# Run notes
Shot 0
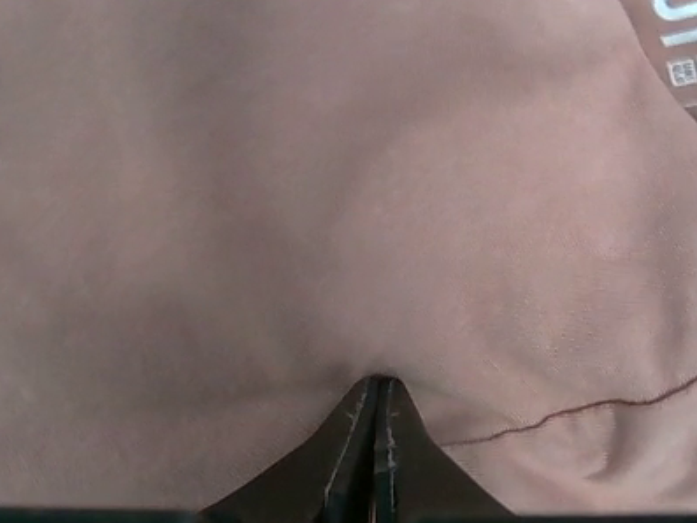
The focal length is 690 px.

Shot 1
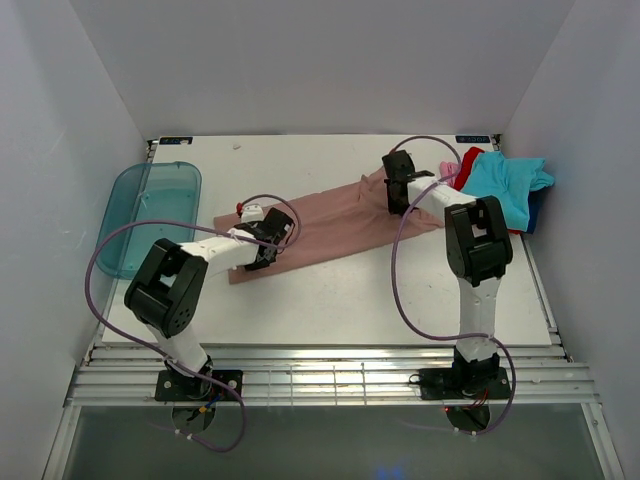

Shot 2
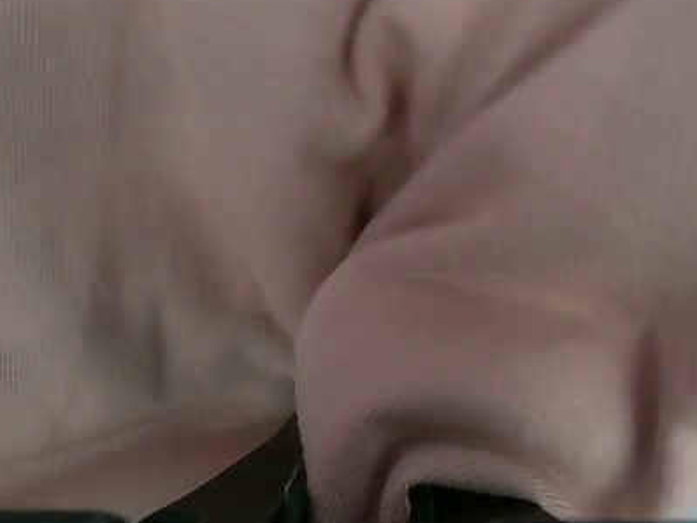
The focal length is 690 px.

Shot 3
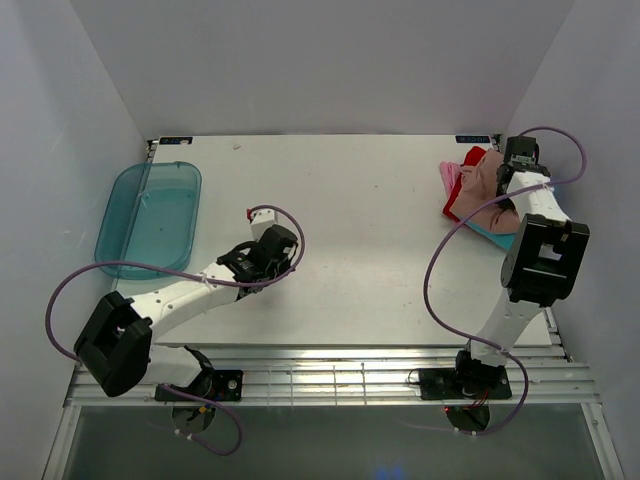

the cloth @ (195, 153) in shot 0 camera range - 0.139 m
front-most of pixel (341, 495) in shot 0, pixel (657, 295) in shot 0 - pixel (341, 495) in shot 0
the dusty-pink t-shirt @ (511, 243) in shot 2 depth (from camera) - 0.128 m
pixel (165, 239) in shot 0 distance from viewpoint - 0.141 m
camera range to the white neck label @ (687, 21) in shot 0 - 0.133 m
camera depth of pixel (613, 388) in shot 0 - 0.141 m
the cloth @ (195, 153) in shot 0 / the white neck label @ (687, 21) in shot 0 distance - 0.099 m
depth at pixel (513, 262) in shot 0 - 0.139 m
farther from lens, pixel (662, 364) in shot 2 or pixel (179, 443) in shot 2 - pixel (179, 443) in shot 2
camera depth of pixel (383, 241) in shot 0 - 0.138 m
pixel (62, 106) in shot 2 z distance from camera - 0.143 m
